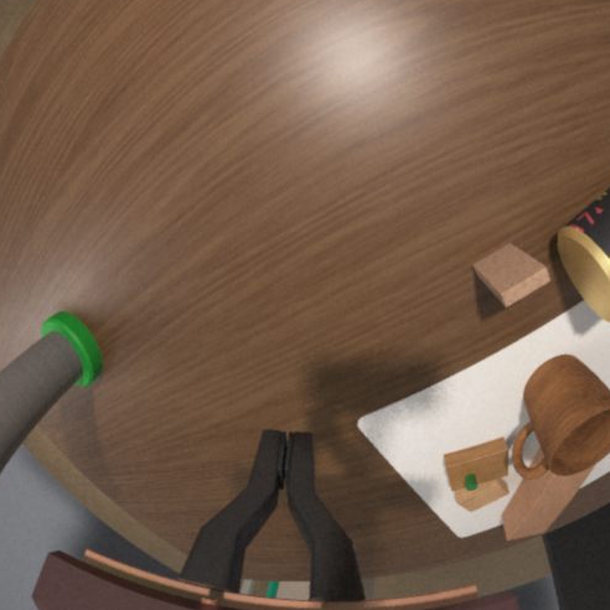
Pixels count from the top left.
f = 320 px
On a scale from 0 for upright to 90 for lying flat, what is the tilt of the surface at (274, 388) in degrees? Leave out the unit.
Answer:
90
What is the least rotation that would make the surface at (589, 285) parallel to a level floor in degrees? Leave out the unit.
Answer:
90
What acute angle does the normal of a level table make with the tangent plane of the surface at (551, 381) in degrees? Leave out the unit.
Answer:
5
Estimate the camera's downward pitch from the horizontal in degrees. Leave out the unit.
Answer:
63
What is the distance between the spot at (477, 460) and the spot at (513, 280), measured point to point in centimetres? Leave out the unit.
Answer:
19
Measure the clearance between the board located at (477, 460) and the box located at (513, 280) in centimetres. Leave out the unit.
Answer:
17
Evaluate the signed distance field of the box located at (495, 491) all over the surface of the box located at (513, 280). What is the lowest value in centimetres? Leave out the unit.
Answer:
23
